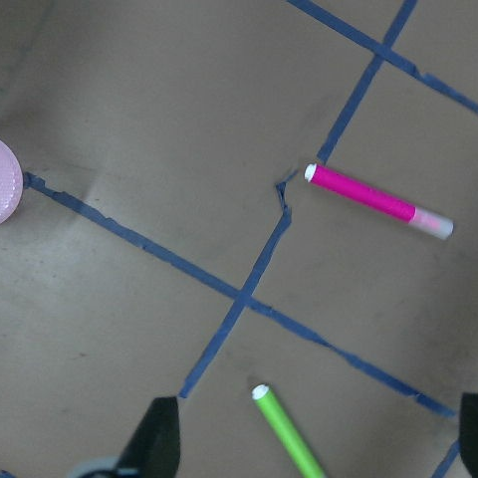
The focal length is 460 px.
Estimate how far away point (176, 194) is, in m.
0.373
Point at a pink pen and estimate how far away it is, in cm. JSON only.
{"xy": [377, 201], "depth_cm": 37.7}
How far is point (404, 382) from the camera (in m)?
0.397
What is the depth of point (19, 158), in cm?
36.3
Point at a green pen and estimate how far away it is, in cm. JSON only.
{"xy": [286, 433], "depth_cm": 38.8}
